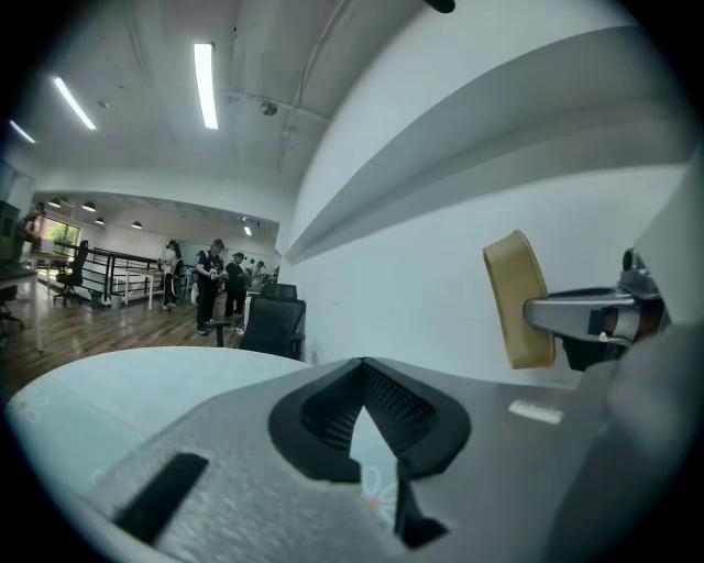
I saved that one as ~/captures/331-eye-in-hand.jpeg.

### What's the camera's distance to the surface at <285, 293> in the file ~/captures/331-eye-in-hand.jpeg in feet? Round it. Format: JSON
{"result_ft": 5}

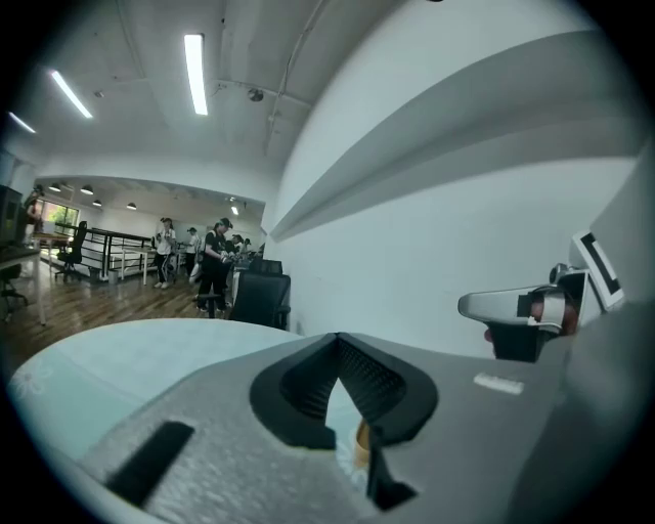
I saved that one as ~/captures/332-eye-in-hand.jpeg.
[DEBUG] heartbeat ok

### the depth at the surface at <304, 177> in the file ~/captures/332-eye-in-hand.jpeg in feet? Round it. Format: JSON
{"result_ft": 3}

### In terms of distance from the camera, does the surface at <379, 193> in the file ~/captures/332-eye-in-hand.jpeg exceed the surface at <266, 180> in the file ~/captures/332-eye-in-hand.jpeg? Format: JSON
{"result": false}

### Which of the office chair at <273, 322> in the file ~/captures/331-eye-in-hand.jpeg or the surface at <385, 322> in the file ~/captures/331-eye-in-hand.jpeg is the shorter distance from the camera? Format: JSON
{"result": "surface at <385, 322> in the file ~/captures/331-eye-in-hand.jpeg"}

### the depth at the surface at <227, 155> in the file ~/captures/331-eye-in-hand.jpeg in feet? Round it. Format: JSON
{"result_ft": 7}

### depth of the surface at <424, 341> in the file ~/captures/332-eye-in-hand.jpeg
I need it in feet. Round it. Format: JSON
{"result_ft": 1}

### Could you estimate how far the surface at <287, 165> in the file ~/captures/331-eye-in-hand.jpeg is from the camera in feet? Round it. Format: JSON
{"result_ft": 8}

